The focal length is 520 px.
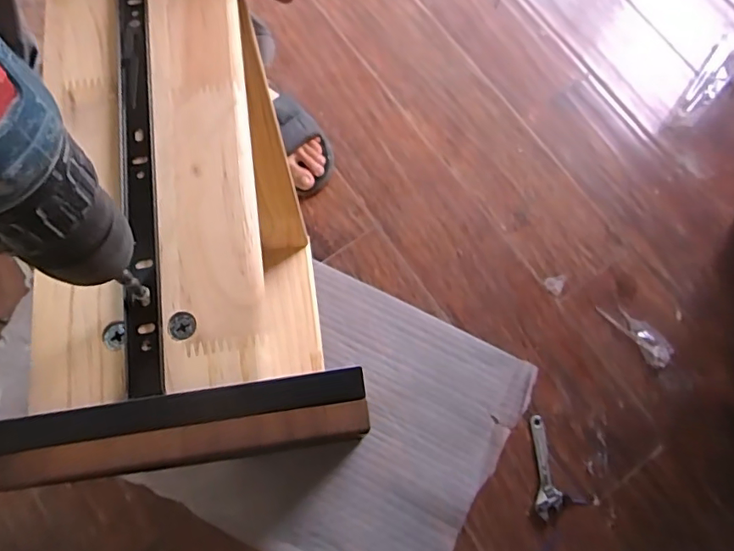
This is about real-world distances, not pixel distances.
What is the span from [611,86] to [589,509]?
0.722 meters

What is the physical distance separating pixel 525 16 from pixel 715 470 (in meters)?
0.827

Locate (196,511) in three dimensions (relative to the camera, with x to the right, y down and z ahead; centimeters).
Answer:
(-24.5, 33.9, 74.7)

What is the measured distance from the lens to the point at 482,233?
33.74 inches

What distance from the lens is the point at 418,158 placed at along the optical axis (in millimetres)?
893

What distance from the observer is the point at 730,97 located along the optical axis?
0.902 metres

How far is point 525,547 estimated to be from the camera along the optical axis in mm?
730

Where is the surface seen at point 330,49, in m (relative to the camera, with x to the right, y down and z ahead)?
(-0.064, -0.404, 0.930)

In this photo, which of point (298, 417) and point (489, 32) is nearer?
point (298, 417)

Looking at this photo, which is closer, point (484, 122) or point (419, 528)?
point (419, 528)

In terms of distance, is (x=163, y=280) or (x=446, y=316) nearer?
(x=163, y=280)

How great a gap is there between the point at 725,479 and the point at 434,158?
652mm

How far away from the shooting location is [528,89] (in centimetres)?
92.9

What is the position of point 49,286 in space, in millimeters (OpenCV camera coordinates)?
(-163, 5, 268)

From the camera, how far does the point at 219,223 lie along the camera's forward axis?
28.2cm

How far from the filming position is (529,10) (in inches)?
38.67

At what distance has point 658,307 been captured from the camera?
0.822 m

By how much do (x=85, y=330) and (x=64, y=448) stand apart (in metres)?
0.058

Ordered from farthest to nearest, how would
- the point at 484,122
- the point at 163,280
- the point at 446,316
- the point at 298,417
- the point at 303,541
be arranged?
the point at 484,122 > the point at 446,316 > the point at 303,541 > the point at 163,280 > the point at 298,417

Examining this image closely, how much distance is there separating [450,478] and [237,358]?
588mm

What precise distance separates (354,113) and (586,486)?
0.692 m

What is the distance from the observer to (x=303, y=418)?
0.799ft

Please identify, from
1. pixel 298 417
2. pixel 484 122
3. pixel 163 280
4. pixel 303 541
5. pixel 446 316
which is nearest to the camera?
pixel 298 417
